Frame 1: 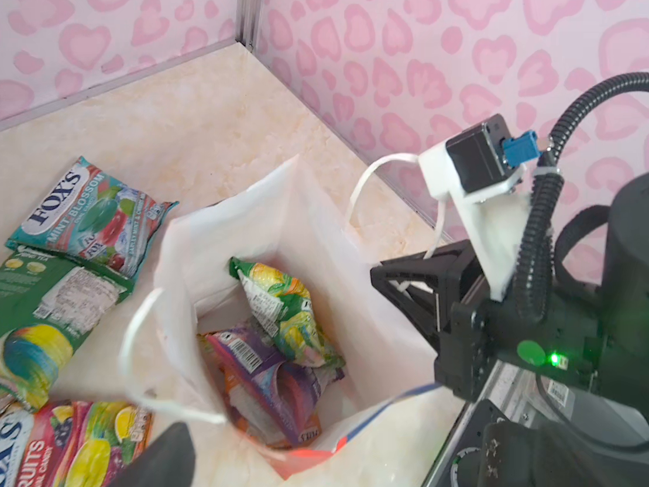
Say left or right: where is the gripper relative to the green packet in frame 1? Right.
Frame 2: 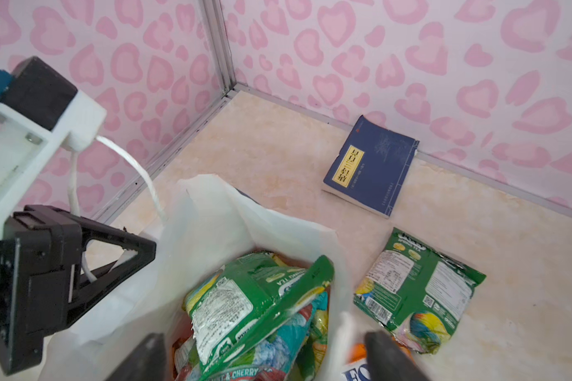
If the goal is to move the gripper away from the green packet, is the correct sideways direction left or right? Left.
